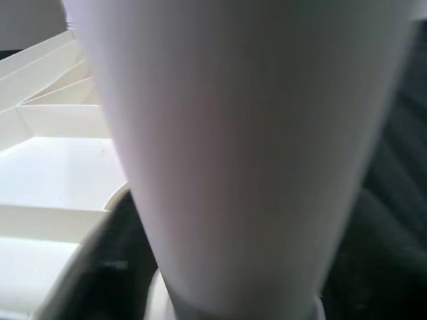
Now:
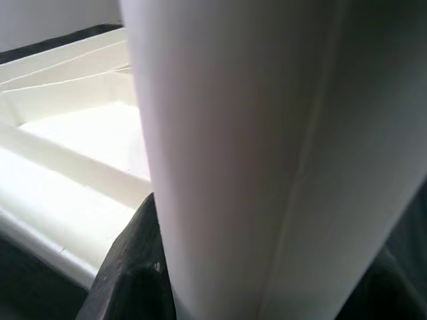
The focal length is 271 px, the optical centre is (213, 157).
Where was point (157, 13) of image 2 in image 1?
[131, 75]
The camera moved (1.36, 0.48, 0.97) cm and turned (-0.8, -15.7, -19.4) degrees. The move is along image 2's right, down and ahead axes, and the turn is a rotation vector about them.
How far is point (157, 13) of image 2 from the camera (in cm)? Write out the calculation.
Match in image 1: (131, 75)
Lens distortion: small
Corrected for the turn = (131, 75) rotated by (0.8, 15.7, 19.4) degrees = (237, 64)
Disparity in x = 237 - 157 = 80 px
Pixels from centre = 237 - 213 = 24 px
Depth = (focal length * move right - pixels from centre * move ahead) / disparity = (271 * 1.36 - 24 * 0.97) / 80 = (368.56 - 23.28) / 80 = 345.28 / 80 = 4.3 cm
